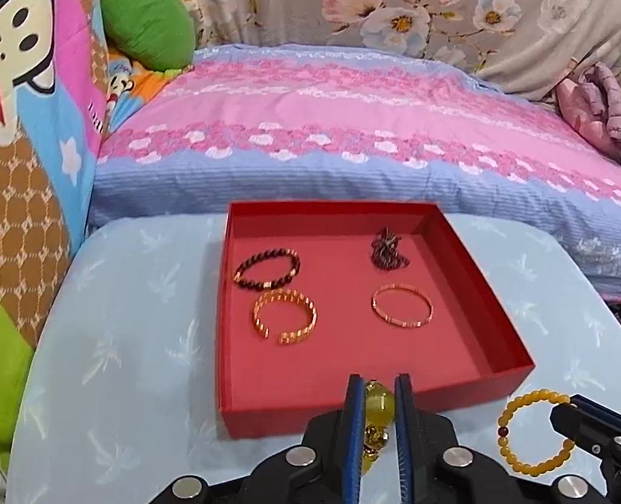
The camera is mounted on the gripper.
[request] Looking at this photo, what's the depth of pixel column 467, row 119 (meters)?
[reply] It's 0.778 meters away.
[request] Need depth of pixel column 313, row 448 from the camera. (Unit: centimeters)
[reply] Maybe 8.1 centimeters.
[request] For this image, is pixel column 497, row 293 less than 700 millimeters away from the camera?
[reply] Yes.
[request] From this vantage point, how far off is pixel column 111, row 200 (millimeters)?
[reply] Somewhere near 485 millimeters.
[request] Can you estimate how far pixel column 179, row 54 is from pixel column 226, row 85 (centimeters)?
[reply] Straight line: 20.5 centimeters.
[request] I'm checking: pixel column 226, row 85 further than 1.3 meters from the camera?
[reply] No.
